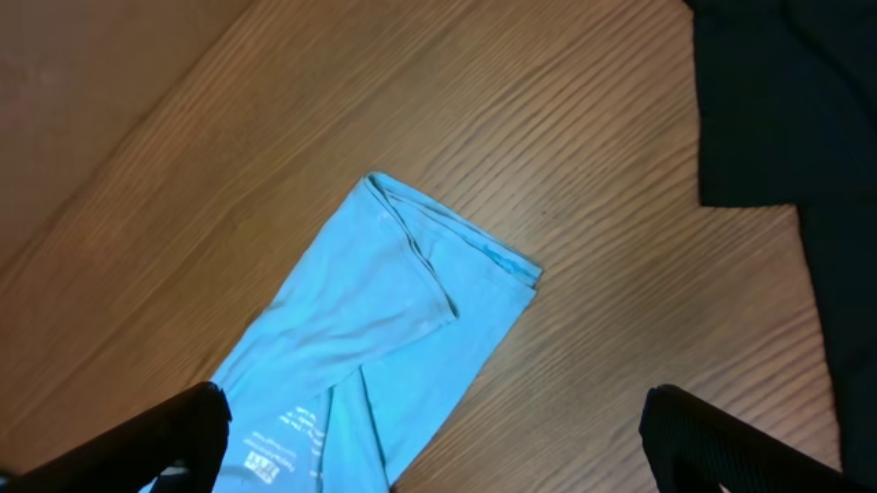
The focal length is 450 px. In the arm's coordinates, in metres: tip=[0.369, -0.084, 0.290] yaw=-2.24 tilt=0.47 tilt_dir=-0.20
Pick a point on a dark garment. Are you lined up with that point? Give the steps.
Dark garment: pixel (784, 49)
Going straight down, the gripper lands at: (513, 282)
Offset right in the picture ≈ 0.201 m
Offset up in the picture ≈ 0.181 m
Picture right, in the arm's axes = (cos(yaw), sin(yaw)) = (cos(-2.24), sin(-2.24)) = (-0.620, -0.784)
Picture up, in the arm's axes = (-sin(yaw), cos(yaw)) = (0.784, -0.620)
Move = offset right × picture right + offset up × picture up = 0.201 × (-0.620, -0.784) + 0.181 × (0.784, -0.620) = (0.017, -0.270) m
Target = tip + move = (0.369, -0.084) + (0.017, -0.270) = (0.386, -0.354) m
Length of the move = √(0.017² + (-0.270)²) = 0.271 m
Lined up (within 0.02 m)? 0.271 ≥ 0.02, so no
